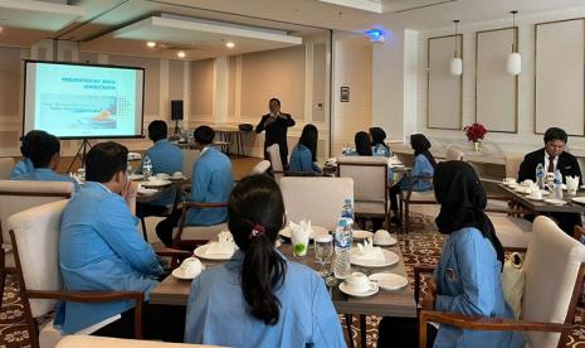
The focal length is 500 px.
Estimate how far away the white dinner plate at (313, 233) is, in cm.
276.7
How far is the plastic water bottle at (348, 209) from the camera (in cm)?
283.0
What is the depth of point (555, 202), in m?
3.816
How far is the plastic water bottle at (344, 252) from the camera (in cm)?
219.3
